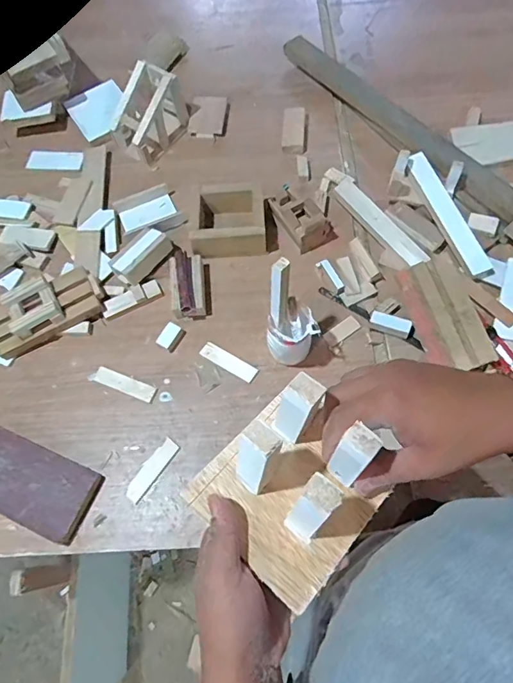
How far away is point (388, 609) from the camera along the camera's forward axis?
28.8cm

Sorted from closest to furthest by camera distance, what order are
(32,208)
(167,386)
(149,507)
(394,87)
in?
(149,507), (167,386), (32,208), (394,87)

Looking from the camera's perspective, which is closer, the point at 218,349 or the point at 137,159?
the point at 218,349

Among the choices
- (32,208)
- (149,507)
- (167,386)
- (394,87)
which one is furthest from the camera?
(394,87)

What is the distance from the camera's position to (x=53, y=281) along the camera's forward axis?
28.66 inches

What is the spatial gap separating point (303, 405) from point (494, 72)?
95.8 cm

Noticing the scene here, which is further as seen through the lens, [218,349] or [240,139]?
[240,139]

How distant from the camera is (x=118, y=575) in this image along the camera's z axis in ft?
3.953

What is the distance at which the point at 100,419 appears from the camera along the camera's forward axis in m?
0.646

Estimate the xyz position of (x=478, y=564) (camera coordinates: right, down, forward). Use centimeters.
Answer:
(13.3, 13.3, 27.0)

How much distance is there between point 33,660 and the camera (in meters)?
1.181

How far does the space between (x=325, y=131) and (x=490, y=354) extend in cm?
51.8

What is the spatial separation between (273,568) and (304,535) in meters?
0.032

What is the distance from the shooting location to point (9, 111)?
33.19 inches

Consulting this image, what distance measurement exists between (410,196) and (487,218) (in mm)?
123

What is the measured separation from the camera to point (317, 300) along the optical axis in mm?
708

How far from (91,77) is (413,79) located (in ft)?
2.215

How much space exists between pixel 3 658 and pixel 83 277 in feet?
3.673

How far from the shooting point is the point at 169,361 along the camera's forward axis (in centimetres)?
67.3

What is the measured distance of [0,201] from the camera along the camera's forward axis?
80.3cm

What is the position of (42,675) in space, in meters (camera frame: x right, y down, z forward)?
(-0.557, 0.868, 1.170)

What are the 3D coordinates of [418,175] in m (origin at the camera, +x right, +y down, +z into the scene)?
(0.266, -0.273, 0.741)

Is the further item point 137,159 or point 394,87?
point 394,87
